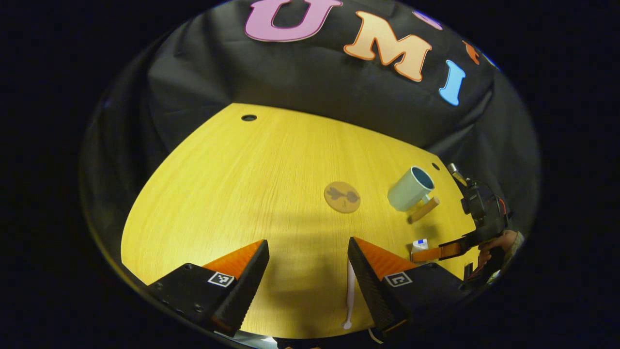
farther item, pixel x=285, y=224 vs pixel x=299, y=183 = Pixel x=299, y=183
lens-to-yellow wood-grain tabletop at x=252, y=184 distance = 270mm
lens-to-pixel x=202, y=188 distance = 231mm
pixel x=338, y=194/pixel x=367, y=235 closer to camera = Pixel x=367, y=235
